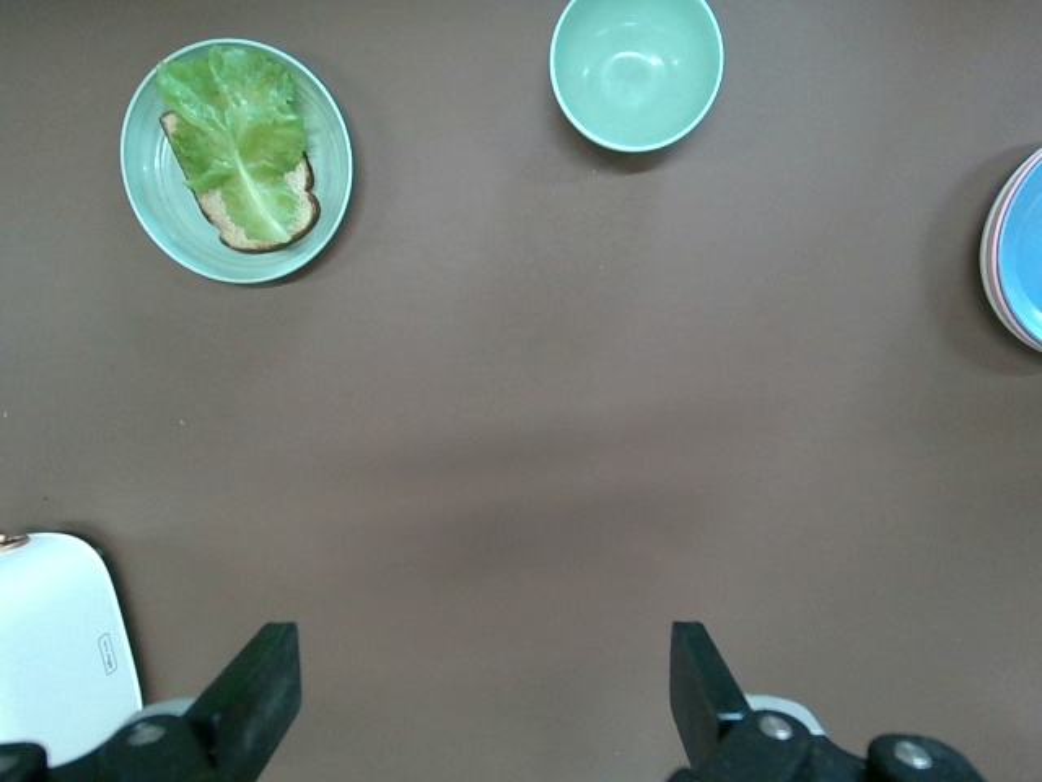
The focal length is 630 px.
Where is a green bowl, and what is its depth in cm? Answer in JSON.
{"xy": [635, 64], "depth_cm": 52.4}
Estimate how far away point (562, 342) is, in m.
0.57
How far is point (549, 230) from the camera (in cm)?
55.5
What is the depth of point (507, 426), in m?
0.58
